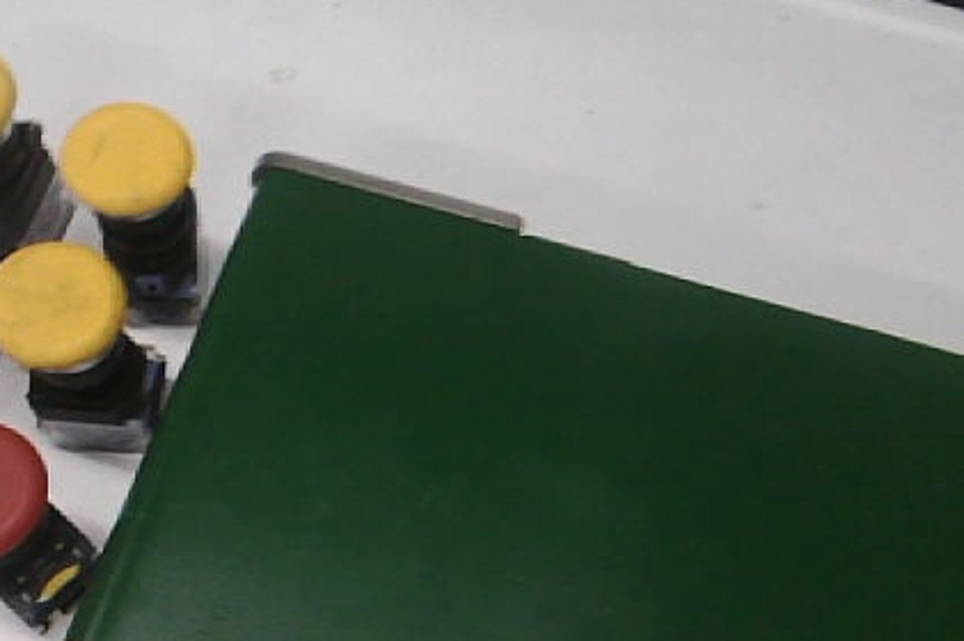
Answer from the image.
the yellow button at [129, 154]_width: 3.7 cm
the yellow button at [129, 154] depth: 32.1 cm
